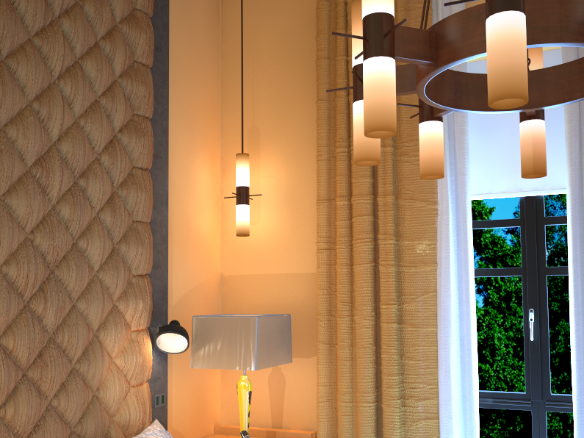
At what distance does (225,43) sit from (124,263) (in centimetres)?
197

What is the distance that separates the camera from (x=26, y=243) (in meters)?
2.80

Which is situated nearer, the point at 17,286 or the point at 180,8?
the point at 17,286

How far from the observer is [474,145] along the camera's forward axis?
4084mm

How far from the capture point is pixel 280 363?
3.80 meters

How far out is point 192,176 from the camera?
4201mm

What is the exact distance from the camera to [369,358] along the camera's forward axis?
3.75 m

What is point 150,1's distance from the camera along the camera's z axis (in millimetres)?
3739

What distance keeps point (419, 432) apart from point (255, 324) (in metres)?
1.14

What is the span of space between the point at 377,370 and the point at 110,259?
1.66m

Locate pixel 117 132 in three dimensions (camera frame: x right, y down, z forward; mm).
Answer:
(-915, -450, 3442)

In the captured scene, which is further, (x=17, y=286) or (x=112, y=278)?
(x=112, y=278)

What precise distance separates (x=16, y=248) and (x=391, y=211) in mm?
2047

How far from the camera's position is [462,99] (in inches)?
87.3

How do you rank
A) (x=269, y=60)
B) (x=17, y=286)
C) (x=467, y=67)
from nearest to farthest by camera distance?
1. (x=17, y=286)
2. (x=467, y=67)
3. (x=269, y=60)

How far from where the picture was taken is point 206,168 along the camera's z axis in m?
4.38

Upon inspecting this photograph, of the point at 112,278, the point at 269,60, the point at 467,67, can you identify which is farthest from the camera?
the point at 269,60

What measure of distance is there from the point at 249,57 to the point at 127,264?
1838 millimetres

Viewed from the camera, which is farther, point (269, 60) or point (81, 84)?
point (269, 60)

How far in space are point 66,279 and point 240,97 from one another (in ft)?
6.67

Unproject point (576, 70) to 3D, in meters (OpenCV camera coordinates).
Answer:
(0.91, -0.48, 2.12)

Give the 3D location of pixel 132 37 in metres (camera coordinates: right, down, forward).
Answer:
(-0.86, -0.97, 3.58)

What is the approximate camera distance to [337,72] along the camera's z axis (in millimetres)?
4049
